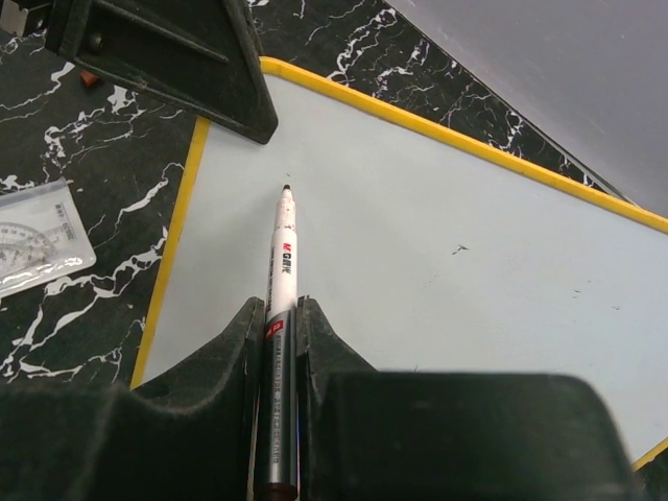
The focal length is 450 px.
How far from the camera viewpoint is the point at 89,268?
13.99 inches

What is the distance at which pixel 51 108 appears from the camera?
388mm

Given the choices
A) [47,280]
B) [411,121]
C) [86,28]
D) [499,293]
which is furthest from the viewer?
[47,280]

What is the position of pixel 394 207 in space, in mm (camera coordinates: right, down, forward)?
(28, -21, 217)

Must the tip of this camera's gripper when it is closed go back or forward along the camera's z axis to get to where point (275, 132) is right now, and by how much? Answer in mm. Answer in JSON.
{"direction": "forward", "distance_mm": 48}

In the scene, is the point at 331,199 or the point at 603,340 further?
the point at 603,340

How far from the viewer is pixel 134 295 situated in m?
0.36

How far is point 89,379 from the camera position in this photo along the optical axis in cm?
32.9

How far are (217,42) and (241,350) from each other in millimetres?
122

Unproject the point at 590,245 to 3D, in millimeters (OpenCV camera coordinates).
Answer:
(126, -2, 231)

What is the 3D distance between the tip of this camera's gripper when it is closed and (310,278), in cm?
8.7

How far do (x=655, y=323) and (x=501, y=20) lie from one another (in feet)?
1.46

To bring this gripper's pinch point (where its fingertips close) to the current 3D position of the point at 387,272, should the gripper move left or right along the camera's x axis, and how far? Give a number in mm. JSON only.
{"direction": "right", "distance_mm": 45}

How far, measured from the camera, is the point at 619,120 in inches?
22.68

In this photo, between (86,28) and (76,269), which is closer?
(86,28)

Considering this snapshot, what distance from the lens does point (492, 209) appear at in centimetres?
21.9

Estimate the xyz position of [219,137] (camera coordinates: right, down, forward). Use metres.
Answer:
(-0.050, -0.050, 0.196)

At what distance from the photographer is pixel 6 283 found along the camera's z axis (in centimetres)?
32.7

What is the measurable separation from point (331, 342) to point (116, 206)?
0.34 m

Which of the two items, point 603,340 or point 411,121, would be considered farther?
point 603,340

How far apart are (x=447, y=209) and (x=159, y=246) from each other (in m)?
0.26

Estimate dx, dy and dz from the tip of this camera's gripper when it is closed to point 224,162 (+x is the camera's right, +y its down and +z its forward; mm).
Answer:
(-32, -59, 54)

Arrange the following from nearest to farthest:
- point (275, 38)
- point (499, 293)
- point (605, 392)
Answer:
point (499, 293)
point (605, 392)
point (275, 38)

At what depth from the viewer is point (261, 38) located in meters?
0.50

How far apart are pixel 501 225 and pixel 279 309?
0.13 meters

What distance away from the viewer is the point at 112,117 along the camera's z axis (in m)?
0.41
